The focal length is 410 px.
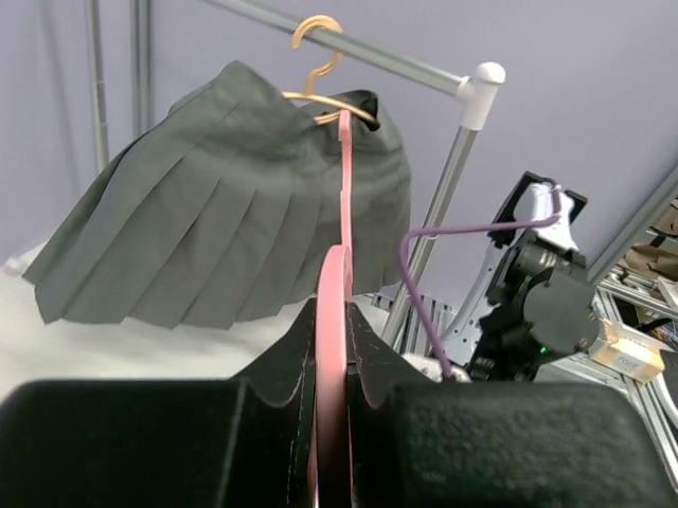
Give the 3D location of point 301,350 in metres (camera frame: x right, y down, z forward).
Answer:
(-0.010, 0.023, 0.100)

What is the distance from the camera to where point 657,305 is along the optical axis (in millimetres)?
1256

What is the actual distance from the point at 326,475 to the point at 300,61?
32.07 inches

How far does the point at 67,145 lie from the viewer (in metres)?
0.768

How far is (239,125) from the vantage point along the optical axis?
475 millimetres

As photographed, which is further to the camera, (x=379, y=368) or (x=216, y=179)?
(x=216, y=179)

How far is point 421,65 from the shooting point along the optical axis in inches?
17.05

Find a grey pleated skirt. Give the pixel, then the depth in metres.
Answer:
(212, 233), 0.531 metres

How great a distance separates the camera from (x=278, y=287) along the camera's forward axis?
666 mm

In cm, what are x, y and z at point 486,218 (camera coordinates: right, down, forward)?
(30.1, -8.1, 85.0)

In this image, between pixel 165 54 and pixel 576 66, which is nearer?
pixel 576 66

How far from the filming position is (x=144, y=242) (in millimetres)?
500

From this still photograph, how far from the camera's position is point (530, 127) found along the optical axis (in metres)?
0.736

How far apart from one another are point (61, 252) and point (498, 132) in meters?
0.713

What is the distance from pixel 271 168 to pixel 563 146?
0.537 m

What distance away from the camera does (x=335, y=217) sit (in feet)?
2.016

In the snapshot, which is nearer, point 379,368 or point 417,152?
point 379,368

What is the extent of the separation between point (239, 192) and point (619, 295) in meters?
1.262

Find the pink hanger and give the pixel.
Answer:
[343, 180]
